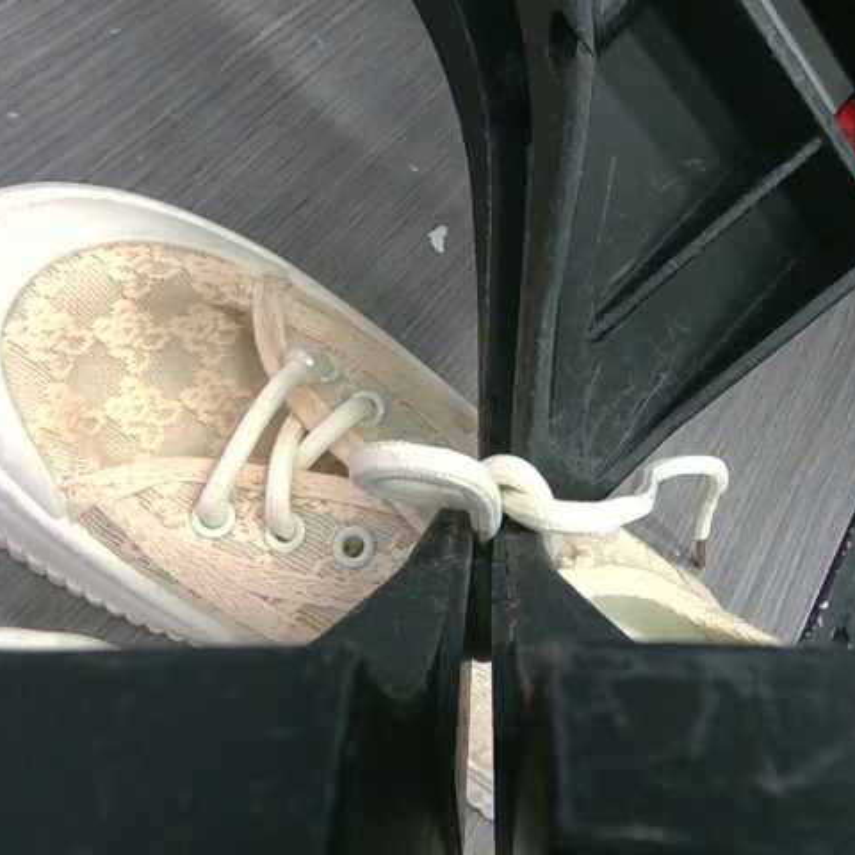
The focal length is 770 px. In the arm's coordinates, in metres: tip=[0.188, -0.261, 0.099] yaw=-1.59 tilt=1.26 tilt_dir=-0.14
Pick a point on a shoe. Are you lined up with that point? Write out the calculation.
Shoe: pixel (132, 387)
Spot straight below the gripper: (477, 524)
Error right in the picture ≈ -0.069 m
Error up in the picture ≈ 0.037 m
Picture right, in the arm's axes = (cos(yaw), sin(yaw)) = (cos(-1.59), sin(-1.59)) = (-0.019, -1.000)
Picture up, in the arm's axes = (-sin(yaw), cos(yaw)) = (1.000, -0.019)
Move = error right · picture right + error up · picture up = -0.069 · (-0.019, -1.000) + 0.037 · (1.000, -0.019) = (0.038, 0.068) m
New position = tip + move = (0.188, -0.261) + (0.038, 0.068) = (0.226, -0.193) m
Length of the move = √(0.038² + 0.068²) = 0.078 m
Lined up (within 0.02 m)? 0.078 ≥ 0.02, so no
